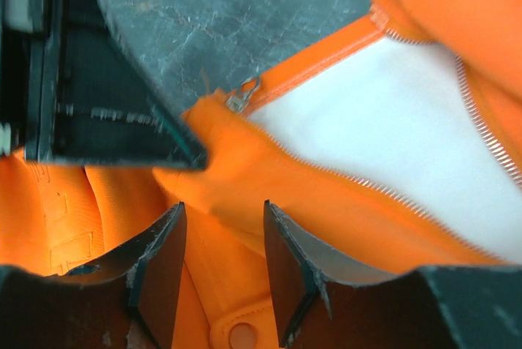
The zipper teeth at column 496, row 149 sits 0.170 metres from the camera.
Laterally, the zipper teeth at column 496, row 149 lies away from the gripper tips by 0.148 metres to the right.
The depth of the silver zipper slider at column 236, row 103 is 0.207 metres.
